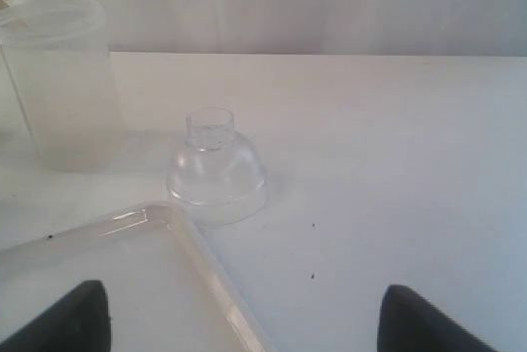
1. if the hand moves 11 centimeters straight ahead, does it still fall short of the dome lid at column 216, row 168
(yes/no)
Yes
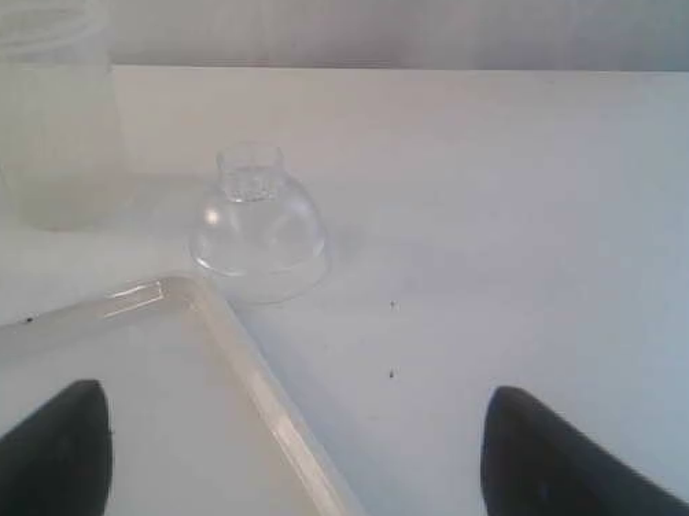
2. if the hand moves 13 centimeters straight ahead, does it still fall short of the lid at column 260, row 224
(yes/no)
Yes
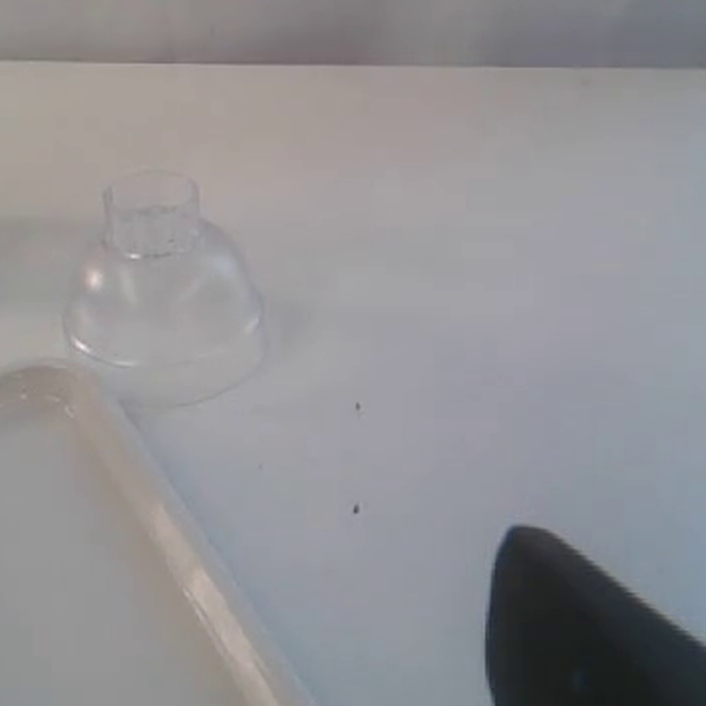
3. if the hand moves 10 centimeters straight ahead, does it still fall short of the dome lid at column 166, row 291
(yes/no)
Yes
